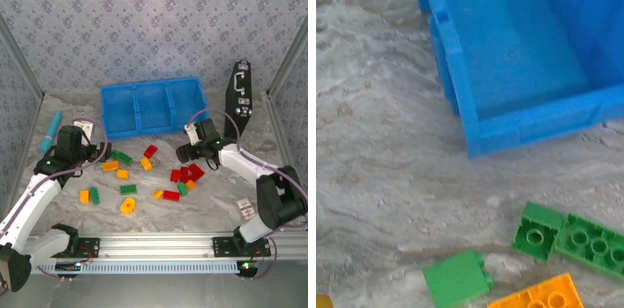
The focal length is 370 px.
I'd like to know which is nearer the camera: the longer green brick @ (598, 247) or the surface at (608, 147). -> the longer green brick @ (598, 247)
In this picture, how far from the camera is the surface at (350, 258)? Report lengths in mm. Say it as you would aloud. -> two hundred ninety-four millimetres
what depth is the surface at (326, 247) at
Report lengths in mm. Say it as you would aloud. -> two hundred ninety-nine millimetres
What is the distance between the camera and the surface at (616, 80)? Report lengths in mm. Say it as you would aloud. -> two hundred ninety-nine millimetres
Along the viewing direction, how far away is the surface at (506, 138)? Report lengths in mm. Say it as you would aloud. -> two hundred eighty-eight millimetres
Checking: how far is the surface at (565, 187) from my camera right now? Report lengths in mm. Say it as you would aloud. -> three hundred eleven millimetres
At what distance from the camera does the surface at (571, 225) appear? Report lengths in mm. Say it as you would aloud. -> two hundred eighty millimetres
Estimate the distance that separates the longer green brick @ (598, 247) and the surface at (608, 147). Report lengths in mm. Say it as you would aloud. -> one hundred millimetres
